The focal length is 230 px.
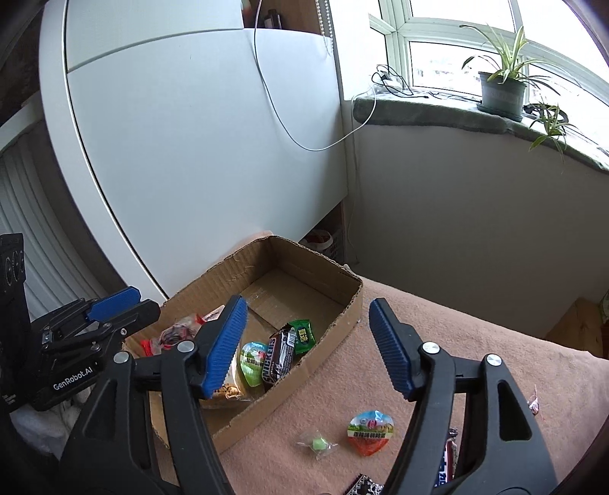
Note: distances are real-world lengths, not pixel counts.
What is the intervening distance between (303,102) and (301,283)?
1.341 ft

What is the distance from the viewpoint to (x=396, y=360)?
0.245 feet

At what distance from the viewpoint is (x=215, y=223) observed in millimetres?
394

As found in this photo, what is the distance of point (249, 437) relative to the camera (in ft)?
0.550

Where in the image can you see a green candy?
(318, 444)

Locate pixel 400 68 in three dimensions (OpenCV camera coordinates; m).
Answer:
(0.514, -0.934, 0.944)

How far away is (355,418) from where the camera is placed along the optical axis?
168 millimetres

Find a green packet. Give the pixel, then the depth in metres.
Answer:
(303, 335), 0.241 metres

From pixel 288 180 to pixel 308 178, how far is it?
79 millimetres

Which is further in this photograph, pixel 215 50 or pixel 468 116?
pixel 468 116

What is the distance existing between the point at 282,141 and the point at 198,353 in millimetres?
470

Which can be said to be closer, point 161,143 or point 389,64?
point 161,143

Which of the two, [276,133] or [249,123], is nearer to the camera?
[249,123]

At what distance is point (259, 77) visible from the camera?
1.175 feet

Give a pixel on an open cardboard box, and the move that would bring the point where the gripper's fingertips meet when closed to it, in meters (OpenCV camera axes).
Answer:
(305, 263), offset (-0.002, -0.007, 0.176)

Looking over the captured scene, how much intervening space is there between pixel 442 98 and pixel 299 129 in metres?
0.567

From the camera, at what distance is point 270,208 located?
1.644 feet

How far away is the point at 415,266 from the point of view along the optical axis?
758mm

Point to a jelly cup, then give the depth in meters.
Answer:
[253,362], 0.216 meters

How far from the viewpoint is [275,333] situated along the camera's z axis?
0.799 ft

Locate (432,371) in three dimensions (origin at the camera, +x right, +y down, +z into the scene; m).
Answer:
(0.042, 0.043, 0.061)
